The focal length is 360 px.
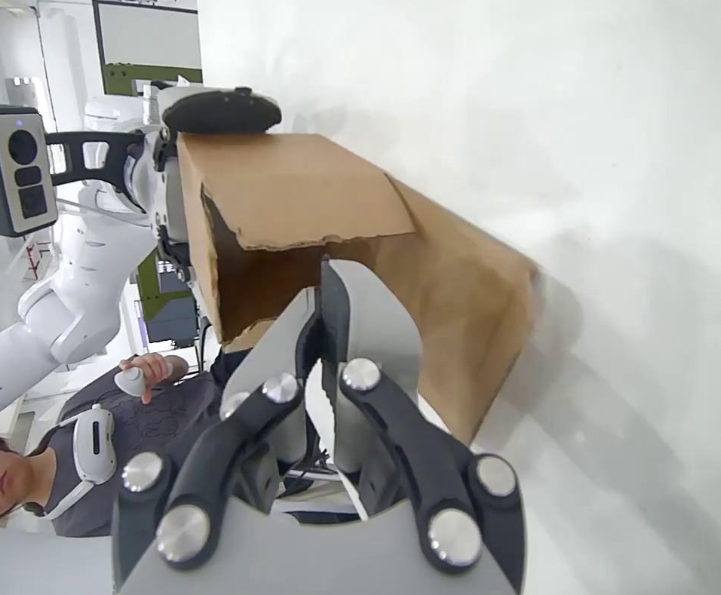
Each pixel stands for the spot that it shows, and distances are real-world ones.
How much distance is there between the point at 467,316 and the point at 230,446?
0.085 meters

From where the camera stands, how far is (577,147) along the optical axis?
0.084m

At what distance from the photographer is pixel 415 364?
9.6 centimetres

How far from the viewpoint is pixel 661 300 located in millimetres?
75

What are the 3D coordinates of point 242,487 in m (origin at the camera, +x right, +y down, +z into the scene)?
(-0.024, 0.038, 0.070)

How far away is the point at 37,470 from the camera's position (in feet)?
2.293

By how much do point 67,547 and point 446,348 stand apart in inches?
19.15

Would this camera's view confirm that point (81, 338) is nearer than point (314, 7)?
No

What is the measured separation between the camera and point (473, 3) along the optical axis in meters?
0.100

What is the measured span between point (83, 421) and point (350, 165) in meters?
0.892

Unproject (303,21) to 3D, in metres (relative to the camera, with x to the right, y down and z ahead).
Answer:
(-0.034, -0.165, 0.200)

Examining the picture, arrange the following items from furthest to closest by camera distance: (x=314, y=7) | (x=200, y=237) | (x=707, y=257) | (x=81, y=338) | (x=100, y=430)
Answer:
(x=100, y=430)
(x=81, y=338)
(x=314, y=7)
(x=200, y=237)
(x=707, y=257)

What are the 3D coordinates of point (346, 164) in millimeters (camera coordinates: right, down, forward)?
(-7, -61, 162)

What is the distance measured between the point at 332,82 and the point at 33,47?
7.845 m

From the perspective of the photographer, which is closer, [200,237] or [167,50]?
[200,237]

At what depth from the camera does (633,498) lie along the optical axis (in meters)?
0.086

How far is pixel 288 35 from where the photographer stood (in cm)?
22.6

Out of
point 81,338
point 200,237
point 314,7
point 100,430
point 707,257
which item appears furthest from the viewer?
point 100,430

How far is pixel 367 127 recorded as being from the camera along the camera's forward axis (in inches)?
6.40

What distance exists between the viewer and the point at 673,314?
7.3 centimetres

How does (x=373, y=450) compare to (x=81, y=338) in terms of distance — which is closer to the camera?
(x=373, y=450)

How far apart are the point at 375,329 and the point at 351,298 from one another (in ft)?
0.036

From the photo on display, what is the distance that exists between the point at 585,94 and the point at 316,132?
0.165 m
